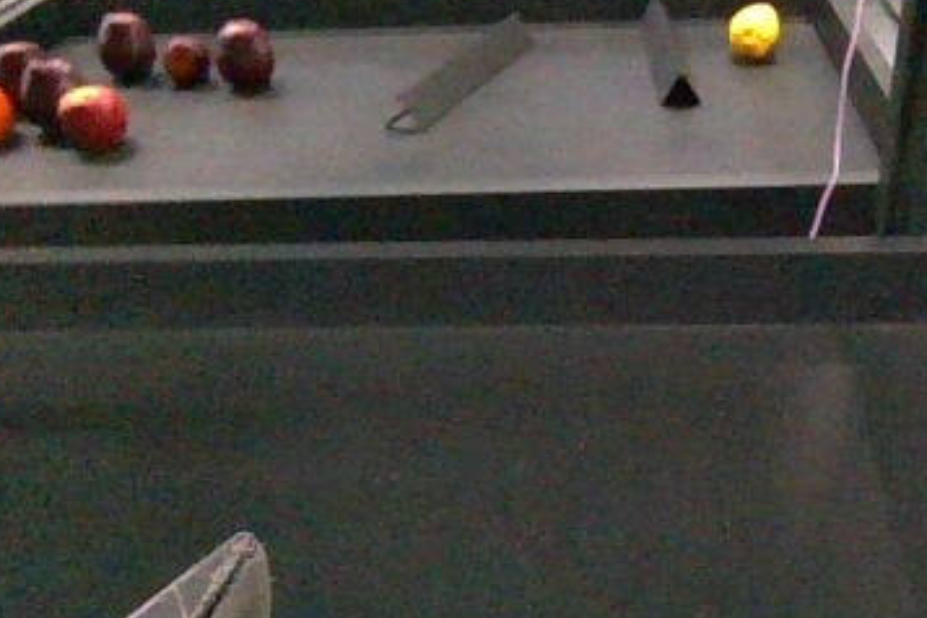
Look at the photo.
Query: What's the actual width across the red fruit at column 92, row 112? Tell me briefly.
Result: Around 0.3ft across.
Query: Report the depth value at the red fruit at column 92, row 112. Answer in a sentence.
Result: It's 3.9ft away.
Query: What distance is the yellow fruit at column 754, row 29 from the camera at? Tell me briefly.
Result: Roughly 4.6ft from the viewpoint.
